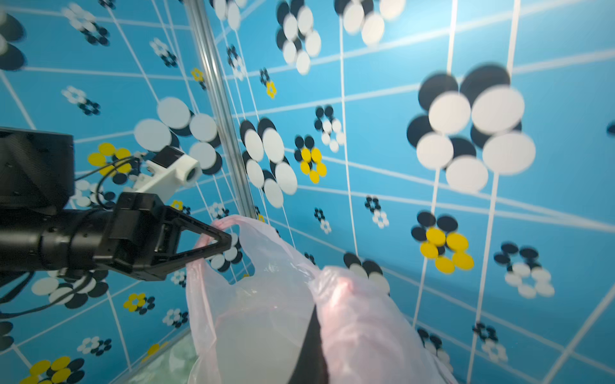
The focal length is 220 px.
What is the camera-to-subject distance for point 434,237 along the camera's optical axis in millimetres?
394

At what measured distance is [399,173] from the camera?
15.72 inches

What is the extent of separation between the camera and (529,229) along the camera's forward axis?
30.2 centimetres

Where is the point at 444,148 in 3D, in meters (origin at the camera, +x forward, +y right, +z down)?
(0.339, 0.188, -0.057)

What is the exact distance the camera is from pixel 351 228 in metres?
0.515

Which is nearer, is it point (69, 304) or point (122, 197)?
point (122, 197)

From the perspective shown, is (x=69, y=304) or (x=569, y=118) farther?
(x=69, y=304)

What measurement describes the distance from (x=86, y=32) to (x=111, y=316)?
0.631m

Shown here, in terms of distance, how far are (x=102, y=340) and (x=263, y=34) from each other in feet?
2.660

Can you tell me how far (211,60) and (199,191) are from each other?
1.225ft

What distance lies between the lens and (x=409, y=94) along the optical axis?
0.348 meters

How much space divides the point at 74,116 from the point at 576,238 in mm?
911

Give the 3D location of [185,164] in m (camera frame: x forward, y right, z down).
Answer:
(0.277, -0.181, -0.027)

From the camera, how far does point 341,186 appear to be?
1.619 feet

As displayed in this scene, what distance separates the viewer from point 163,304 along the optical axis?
2.081ft

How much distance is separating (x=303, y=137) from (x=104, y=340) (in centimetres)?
69.6

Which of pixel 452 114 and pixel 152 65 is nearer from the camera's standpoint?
pixel 452 114

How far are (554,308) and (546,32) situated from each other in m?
0.349

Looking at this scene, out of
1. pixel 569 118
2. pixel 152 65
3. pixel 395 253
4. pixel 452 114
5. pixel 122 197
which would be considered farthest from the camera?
pixel 152 65

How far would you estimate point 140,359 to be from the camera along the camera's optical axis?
1.975ft

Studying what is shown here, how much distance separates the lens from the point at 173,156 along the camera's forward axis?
27.4cm

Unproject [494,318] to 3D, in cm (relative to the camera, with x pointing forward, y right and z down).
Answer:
(37.0, 29.1, 21.4)

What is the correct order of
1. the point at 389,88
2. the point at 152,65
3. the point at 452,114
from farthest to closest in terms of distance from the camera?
the point at 152,65, the point at 389,88, the point at 452,114
